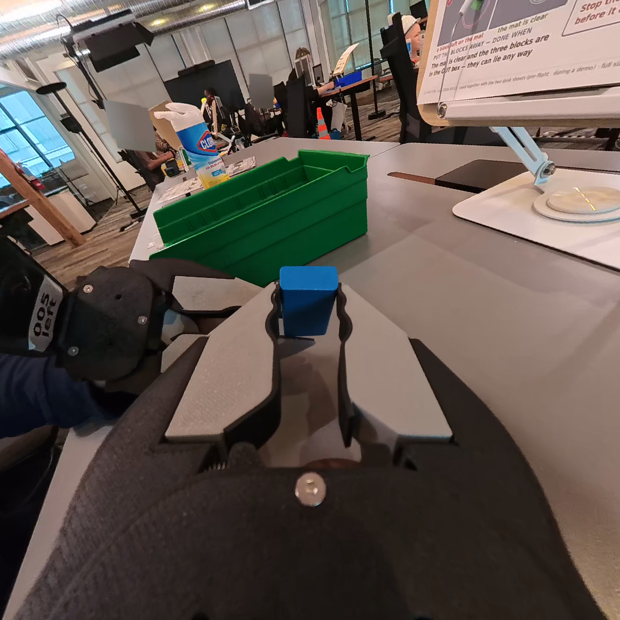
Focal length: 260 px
Pixel (424, 137) is farther from the camera than pixel (344, 352) by 1.150 m.
Seen from the camera, pixel (400, 193) lies at a depth of 0.461 m.
The 3D distance between pixel (319, 457) and pixel (400, 193) comes to 0.446 m.
Of the two, pixel (319, 457) and pixel (102, 257), the farther is pixel (102, 257).
The distance separating pixel (344, 352) and pixel (564, 324) is roughly 0.213 m.
The photo places pixel (266, 235) at a depth of 0.313 m.
